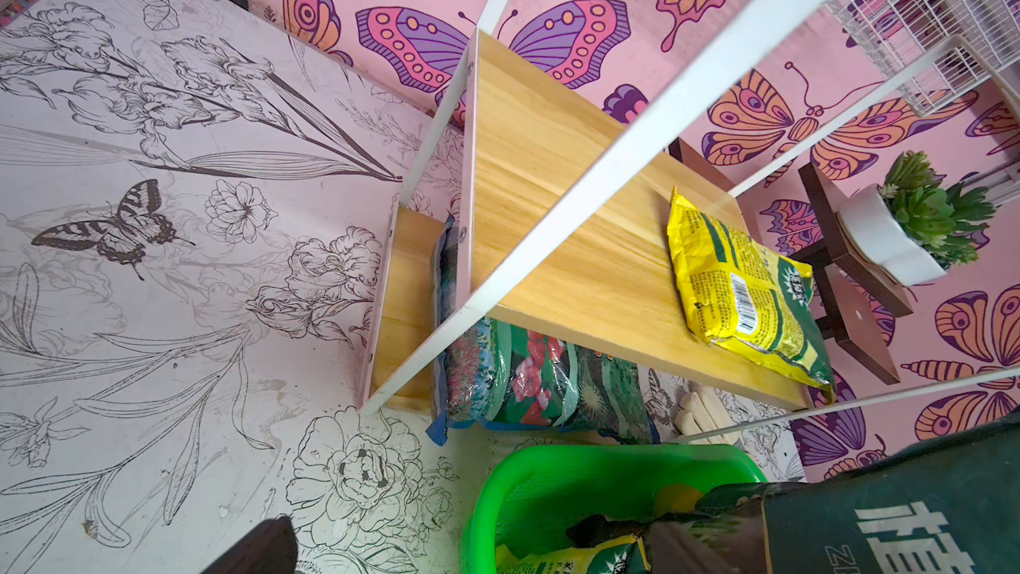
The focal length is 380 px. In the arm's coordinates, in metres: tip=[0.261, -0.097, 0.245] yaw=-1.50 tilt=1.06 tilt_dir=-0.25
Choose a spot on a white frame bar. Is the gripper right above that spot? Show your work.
White frame bar: at (607, 175)
Going straight down, the gripper lands at: (315, 549)
Offset right in the picture ≈ 0.016 m
Offset up in the picture ≈ 0.084 m
Picture right, in the arm's axes = (cos(yaw), sin(yaw)) = (cos(-1.50), sin(-1.50)) = (0.071, -0.997)
Picture up, in the arm's axes = (-sin(yaw), cos(yaw)) = (0.997, 0.071)
Move = offset right × picture right + offset up × picture up = 0.016 × (0.071, -0.997) + 0.084 × (0.997, 0.071) = (0.085, -0.010) m
New position = tip + move = (0.261, -0.097) + (0.085, -0.010) = (0.346, -0.107) m
Length of the move = √(0.085² + (-0.010)²) = 0.086 m
Lined up (within 0.02 m)? 0.086 ≥ 0.02, so no
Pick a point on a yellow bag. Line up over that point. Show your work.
Yellow bag: at (745, 289)
Going straight down, the gripper lands at: (315, 549)
Offset right in the picture ≈ 0.198 m
Offset up in the picture ≈ 0.135 m
Picture right, in the arm's axes = (cos(yaw), sin(yaw)) = (cos(-1.50), sin(-1.50)) = (0.071, -0.997)
Picture up, in the arm's axes = (-sin(yaw), cos(yaw)) = (0.997, 0.071)
Move = offset right × picture right + offset up × picture up = 0.198 × (0.071, -0.997) + 0.135 × (0.997, 0.071) = (0.149, -0.188) m
New position = tip + move = (0.261, -0.097) + (0.149, -0.188) = (0.410, -0.285) m
Length of the move = √(0.149² + (-0.188)²) = 0.240 m
Lined up before moving (within 0.02 m)? 0.240 ≥ 0.02, so no
